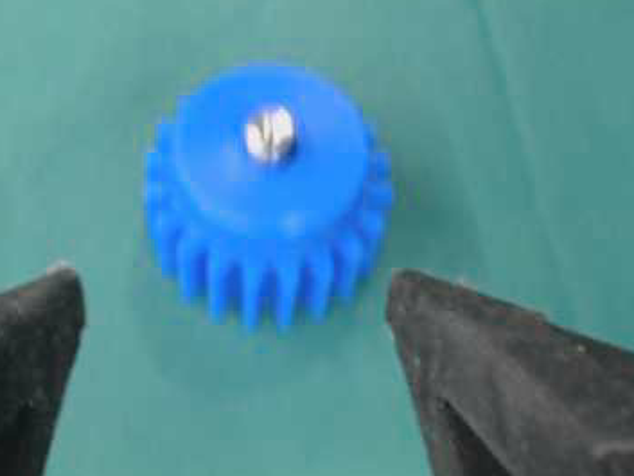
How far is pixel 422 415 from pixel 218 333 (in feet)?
0.547

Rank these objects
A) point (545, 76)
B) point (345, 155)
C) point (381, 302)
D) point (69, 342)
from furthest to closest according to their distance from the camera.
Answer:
point (545, 76), point (381, 302), point (345, 155), point (69, 342)

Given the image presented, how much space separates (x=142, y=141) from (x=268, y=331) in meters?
0.069

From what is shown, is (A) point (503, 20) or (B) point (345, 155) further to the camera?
(A) point (503, 20)

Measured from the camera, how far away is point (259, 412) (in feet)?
0.997

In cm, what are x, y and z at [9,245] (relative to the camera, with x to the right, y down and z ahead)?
(-8.5, 0.2, 31.8)

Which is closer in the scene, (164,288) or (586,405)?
(586,405)

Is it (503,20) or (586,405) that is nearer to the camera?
(586,405)

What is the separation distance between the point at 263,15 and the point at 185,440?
0.137 m

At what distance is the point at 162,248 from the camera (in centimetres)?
30.3

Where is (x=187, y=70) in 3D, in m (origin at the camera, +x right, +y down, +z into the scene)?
(-0.039, -0.050, 0.348)

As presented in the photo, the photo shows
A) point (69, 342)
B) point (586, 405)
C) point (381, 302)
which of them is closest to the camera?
point (586, 405)

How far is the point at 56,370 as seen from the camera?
14.4cm

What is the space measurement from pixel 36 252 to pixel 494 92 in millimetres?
143

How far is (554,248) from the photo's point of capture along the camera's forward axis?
0.333 meters

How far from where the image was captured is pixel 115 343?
1.011 ft

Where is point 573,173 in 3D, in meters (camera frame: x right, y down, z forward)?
(0.074, -0.019, 0.344)

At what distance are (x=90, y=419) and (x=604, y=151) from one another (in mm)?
167

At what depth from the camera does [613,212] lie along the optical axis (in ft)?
1.114

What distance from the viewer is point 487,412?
123mm

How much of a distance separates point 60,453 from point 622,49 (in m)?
0.207

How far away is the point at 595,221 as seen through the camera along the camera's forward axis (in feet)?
1.108

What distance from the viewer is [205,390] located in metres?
0.305
